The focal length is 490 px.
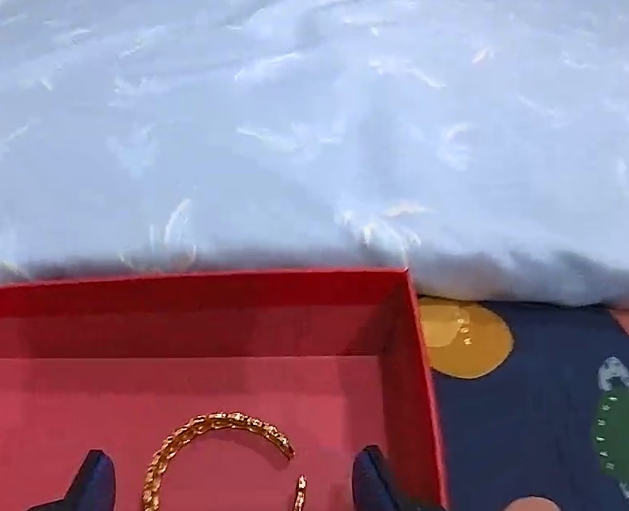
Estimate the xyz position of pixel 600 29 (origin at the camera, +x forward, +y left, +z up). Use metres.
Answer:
(0.454, -0.338, 0.272)

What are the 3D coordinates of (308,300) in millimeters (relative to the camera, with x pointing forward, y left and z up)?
(173, 2, -16)

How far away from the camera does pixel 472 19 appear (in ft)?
1.323

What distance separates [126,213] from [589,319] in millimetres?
221

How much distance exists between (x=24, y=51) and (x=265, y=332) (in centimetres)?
39.4

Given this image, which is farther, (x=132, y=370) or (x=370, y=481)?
(x=132, y=370)

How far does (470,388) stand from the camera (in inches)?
7.27

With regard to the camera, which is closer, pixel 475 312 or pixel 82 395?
pixel 82 395

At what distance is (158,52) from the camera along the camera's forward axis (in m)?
0.337

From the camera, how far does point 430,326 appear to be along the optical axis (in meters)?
0.204

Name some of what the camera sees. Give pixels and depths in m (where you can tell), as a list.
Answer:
- gold bangle [223, 503]
- red box [422, 360]: 0.138 m

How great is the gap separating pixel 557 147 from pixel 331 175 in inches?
5.42

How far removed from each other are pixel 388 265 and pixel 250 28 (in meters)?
0.263

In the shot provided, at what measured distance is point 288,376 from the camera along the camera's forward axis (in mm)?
187

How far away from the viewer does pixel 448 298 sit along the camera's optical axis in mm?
209

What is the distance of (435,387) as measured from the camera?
185mm

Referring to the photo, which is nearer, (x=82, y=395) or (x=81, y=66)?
(x=82, y=395)

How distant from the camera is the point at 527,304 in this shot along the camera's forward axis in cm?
21.4
